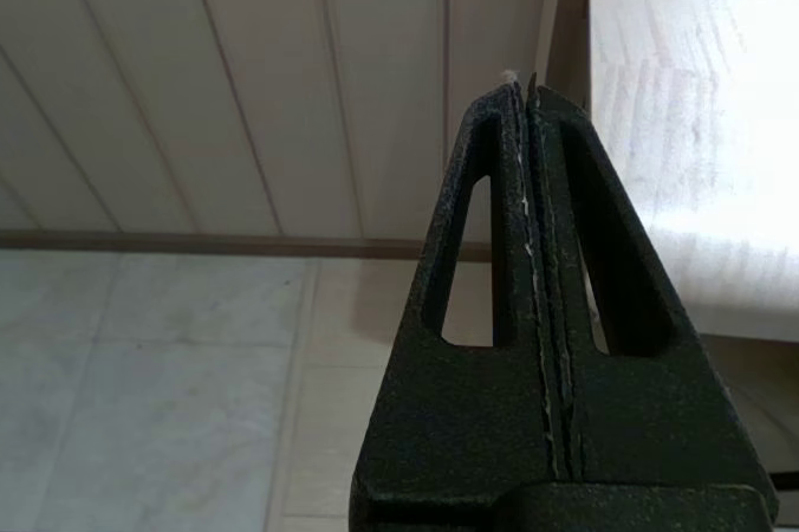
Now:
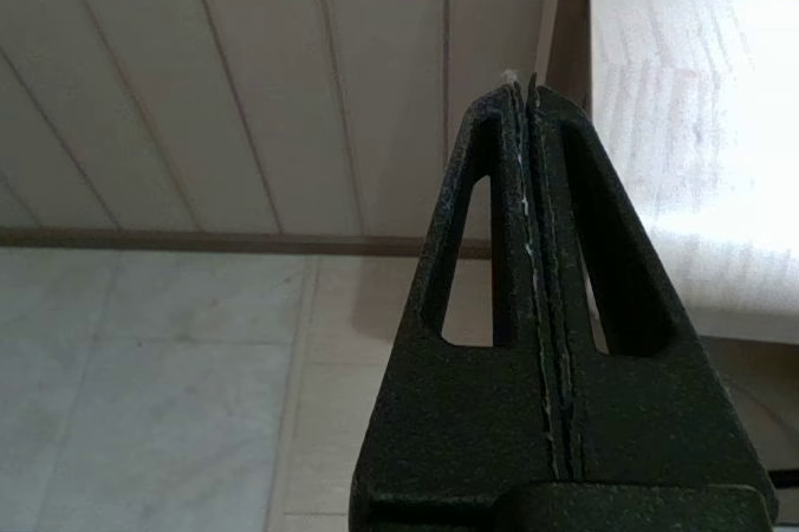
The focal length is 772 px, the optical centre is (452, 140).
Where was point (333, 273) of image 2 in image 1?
[333, 276]
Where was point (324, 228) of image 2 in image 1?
[324, 230]
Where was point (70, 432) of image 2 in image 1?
[69, 433]
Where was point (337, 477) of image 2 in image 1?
[337, 479]
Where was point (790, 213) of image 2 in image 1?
[787, 211]
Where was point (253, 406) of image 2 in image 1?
[253, 408]
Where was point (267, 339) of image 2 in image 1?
[267, 341]
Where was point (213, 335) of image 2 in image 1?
[213, 337]
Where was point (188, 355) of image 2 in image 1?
[188, 357]
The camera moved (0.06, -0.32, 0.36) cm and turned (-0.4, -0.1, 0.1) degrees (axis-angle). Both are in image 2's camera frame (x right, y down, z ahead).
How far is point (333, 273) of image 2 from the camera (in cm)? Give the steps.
In image 1: (333, 276)
Lens distortion: small
Without the rotation = (333, 276) rotated by (0.4, 0.1, -0.1) degrees = (335, 271)
Shift in x = 335 − 333 = 2 px, too small to triangulate
Depth by eye ≈ 116.0 cm
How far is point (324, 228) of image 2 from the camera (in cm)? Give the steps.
In image 1: (324, 230)
Lens distortion: small
Without the rotation = (324, 230) rotated by (0.4, 0.1, -0.1) degrees = (326, 225)
Shift in y = 225 − 228 = -3 px, too small to triangulate
Depth by eye ≈ 109.0 cm
